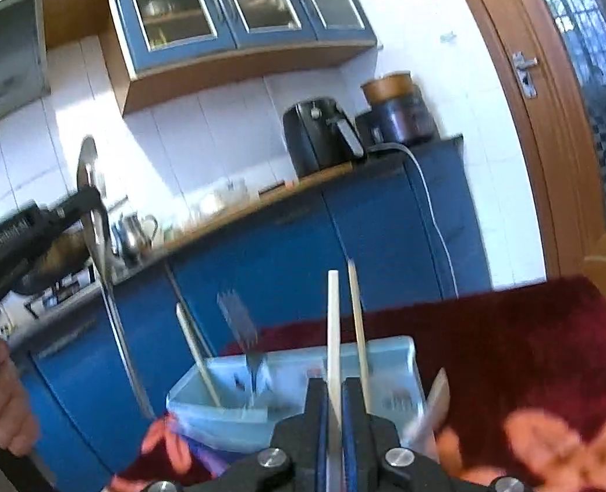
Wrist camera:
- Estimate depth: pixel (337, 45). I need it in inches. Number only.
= 52.2
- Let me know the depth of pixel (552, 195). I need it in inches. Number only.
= 44.1
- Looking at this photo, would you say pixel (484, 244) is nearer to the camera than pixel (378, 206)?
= no
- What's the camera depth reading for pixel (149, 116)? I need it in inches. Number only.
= 47.6
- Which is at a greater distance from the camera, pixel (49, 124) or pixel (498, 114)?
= pixel (498, 114)
